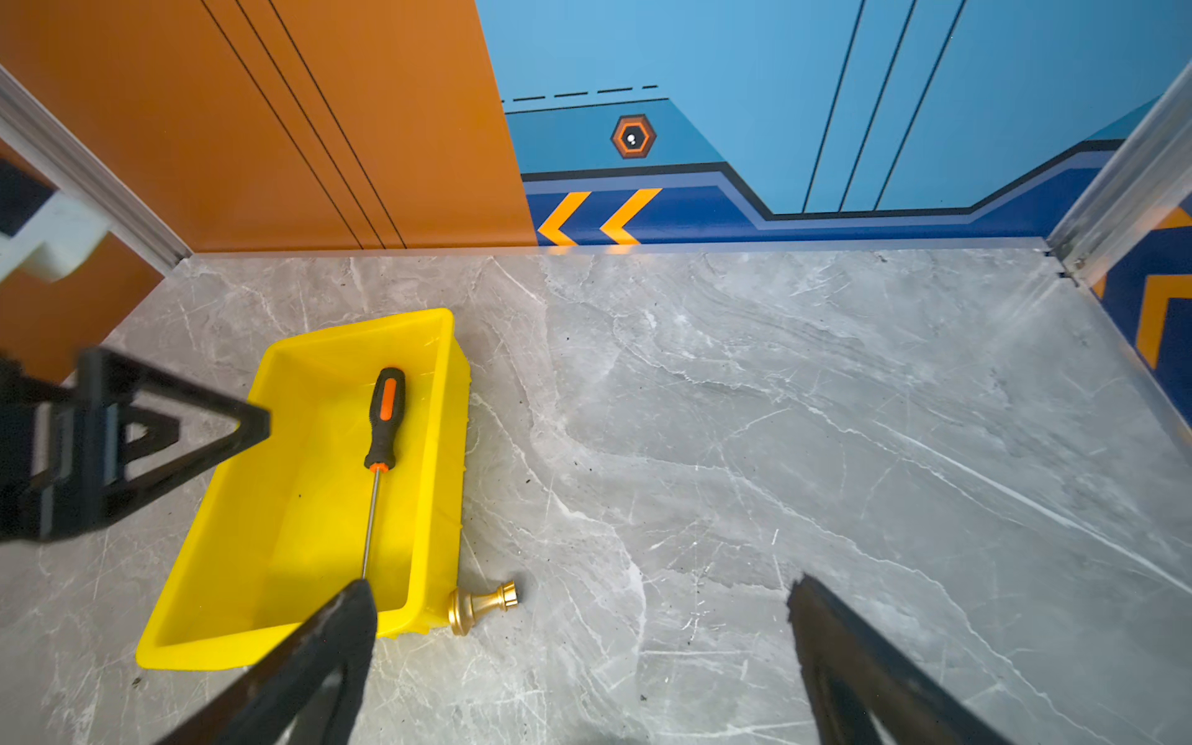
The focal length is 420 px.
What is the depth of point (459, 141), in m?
0.478
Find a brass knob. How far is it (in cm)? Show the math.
Location: (480, 606)
Opposite edges: (448, 613), (518, 604)
Size in the image = √((518 − 448)² + (613 − 604)²) = 71 px
Physical size ≈ 4.7 cm
Distance from the camera = focal length × physical size ÷ size in the image = 420 × 4.7 ÷ 71 = 27.8 cm
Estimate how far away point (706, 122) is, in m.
0.421
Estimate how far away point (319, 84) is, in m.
0.453
